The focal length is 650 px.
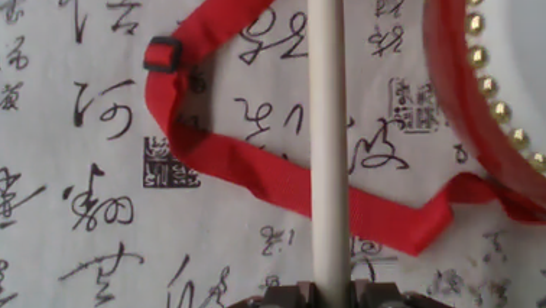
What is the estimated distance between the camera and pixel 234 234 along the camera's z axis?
37.2cm

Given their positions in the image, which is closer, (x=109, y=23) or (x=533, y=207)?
(x=533, y=207)

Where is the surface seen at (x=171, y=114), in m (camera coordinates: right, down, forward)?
(-0.054, -0.021, 0.357)

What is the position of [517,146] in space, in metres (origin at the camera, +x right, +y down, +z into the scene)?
(0.098, -0.003, 0.253)

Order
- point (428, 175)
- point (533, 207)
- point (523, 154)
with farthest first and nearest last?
1. point (428, 175)
2. point (533, 207)
3. point (523, 154)

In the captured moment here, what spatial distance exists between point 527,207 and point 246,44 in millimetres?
179

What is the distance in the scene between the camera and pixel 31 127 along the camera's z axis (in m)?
0.379

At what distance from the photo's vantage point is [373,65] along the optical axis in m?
0.361

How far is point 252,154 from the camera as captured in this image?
366 mm

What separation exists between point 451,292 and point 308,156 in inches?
4.32

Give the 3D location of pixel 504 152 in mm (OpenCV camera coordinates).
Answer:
(96, 0, 263)

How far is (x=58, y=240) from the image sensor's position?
1.248 ft

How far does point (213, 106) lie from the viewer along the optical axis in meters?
0.371

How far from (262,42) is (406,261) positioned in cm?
14.7

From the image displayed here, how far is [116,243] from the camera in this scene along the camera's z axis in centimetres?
37.8

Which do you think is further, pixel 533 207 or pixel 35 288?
pixel 35 288

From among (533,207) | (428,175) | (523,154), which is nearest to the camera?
(523,154)

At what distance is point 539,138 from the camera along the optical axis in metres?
0.247

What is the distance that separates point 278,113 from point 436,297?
0.444 feet

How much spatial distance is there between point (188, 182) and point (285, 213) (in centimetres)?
5.7

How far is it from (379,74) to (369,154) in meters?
0.045

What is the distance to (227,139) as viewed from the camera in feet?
1.206

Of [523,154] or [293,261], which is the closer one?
[523,154]
